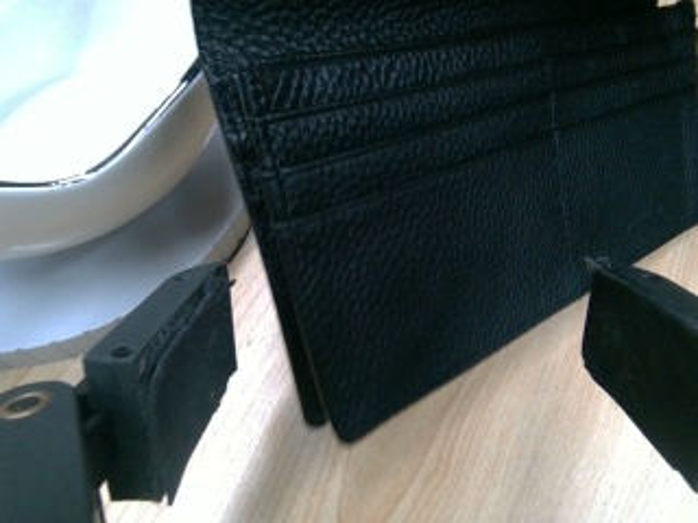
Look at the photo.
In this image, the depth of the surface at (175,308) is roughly 3.0 inches.
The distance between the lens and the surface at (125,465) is 2.6 inches.
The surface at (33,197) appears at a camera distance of 4.3 inches.
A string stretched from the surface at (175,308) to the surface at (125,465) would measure 0.9 inches.
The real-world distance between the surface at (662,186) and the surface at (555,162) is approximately 2.5 inches.
